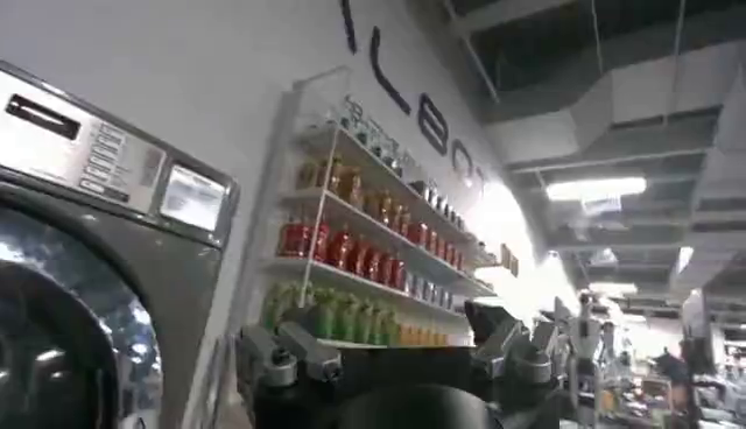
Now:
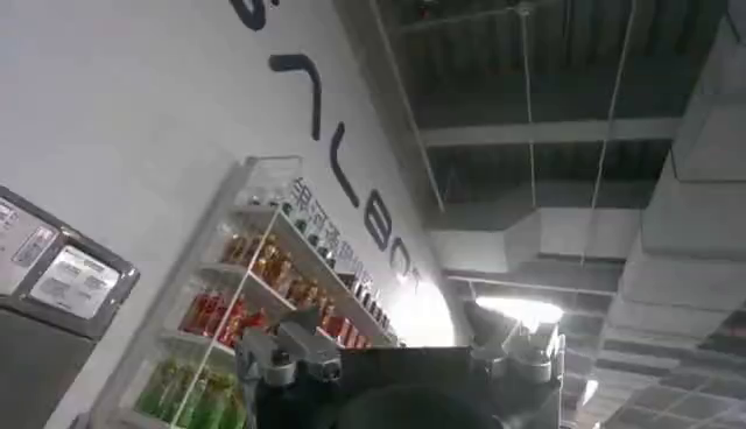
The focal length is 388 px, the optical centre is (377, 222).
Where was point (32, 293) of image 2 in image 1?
[162, 210]
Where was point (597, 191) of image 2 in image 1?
[679, 34]
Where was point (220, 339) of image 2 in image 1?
[315, 257]
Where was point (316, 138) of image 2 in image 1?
[354, 50]
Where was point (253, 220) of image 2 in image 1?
[315, 145]
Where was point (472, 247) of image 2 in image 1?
[536, 133]
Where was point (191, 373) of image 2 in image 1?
[297, 291]
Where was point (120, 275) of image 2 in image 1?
[225, 189]
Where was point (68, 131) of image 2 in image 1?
[128, 91]
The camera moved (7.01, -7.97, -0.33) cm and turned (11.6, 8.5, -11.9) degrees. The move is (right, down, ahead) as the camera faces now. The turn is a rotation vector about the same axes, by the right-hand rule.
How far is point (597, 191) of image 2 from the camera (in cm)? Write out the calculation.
Match in image 1: (679, 34)
Lens distortion: small
Corrected for the turn = (679, 34) rotated by (-11.6, -8.5, 11.9) degrees = (602, 185)
Disparity in y = 185 − 191 = -6 px, too small to triangulate
Depth ≈ 427.6 cm
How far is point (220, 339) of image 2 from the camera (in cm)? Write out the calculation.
Match in image 1: (315, 257)
Lens distortion: small
Corrected for the turn = (315, 257) rotated by (-11.6, -8.5, 11.9) degrees = (236, 320)
Disparity in y = 320 − 339 = -19 px
Pixels from centre = 320 − 222 = 98 px
Depth = (focal length × move down − pixels from centre × move ahead) / disparity = (388 × (-7.97) − 98 × (-0.33)) / (-19) = (-3092.36 − (-32.34)) / (-19) = -3060.02 / (-19) = 161.1 cm
